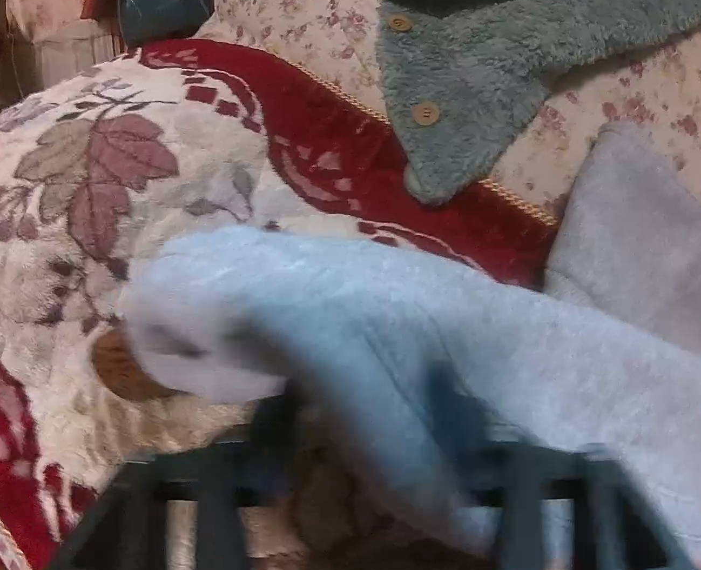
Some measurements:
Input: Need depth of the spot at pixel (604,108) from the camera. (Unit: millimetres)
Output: approx. 239 mm
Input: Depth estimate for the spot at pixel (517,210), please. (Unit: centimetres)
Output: approx. 28.8 cm
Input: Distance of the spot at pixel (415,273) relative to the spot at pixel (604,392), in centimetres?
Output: approx. 13.6 cm
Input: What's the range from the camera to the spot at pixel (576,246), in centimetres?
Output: approx. 21.7 cm
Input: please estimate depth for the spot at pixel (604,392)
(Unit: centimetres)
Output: approx. 14.5 cm
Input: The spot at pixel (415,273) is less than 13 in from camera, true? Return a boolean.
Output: true
